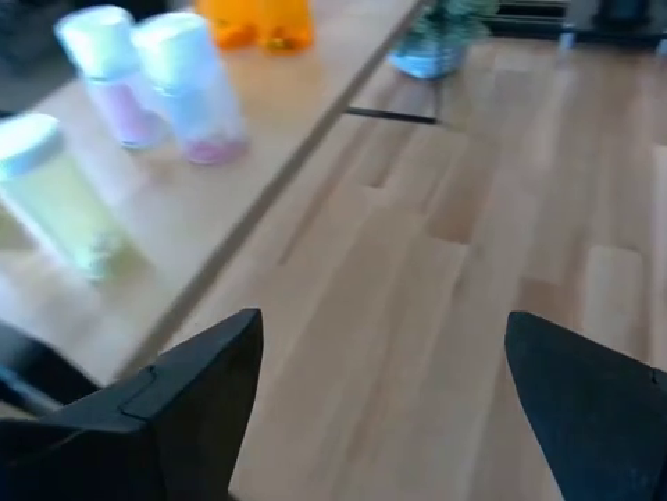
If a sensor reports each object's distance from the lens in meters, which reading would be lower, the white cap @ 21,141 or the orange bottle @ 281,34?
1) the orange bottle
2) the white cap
2) the white cap
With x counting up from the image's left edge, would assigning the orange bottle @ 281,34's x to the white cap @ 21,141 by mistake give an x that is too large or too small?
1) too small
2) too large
2) too large
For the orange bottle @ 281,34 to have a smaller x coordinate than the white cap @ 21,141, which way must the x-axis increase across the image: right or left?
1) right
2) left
2) left
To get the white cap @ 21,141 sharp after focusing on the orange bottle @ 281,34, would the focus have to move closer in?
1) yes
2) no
1) yes
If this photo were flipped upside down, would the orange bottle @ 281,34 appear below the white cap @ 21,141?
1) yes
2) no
1) yes
